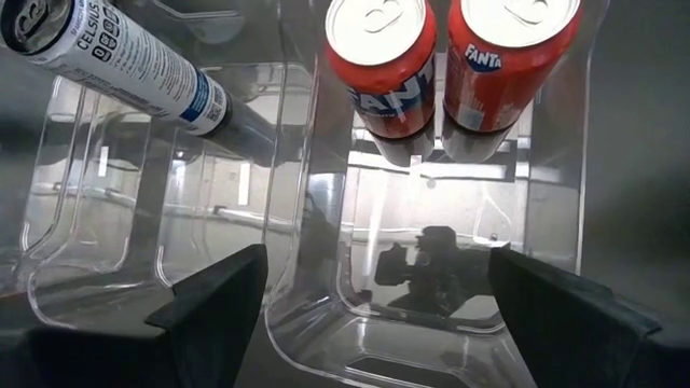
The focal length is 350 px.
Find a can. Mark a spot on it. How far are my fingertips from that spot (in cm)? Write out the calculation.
Where the fingertips would meet: at (379, 255), depth ≈ 10.9 cm
Can: at (511, 36), depth ≈ 17.0 cm
Ahead = object depth − fingertip depth = 17.0 − 10.9 = 6.1 cm
Right of the fingertips ≈ 7.1 cm
Down from the fingertips ≈ -9.7 cm
Distance = √(ahead² + right² + down²) = √(6.1² + 7.1² + (-9.7)²) = 13.5 cm
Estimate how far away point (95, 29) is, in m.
0.206
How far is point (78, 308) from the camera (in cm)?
25.4
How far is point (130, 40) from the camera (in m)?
0.229
